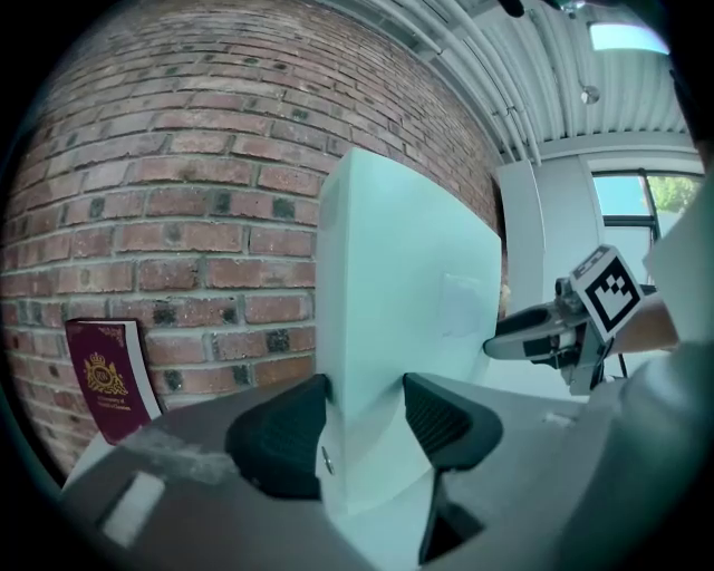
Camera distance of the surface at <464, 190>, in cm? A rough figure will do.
Looks like 64 centimetres.
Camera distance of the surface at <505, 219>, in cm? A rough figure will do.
Looks like 88 centimetres.
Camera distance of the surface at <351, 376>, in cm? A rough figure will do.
Looks like 8 centimetres.
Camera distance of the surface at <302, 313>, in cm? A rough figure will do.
Looks like 29 centimetres.
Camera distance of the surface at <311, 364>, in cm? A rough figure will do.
Looks like 30 centimetres.
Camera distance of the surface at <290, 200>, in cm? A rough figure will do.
Looks like 27 centimetres.
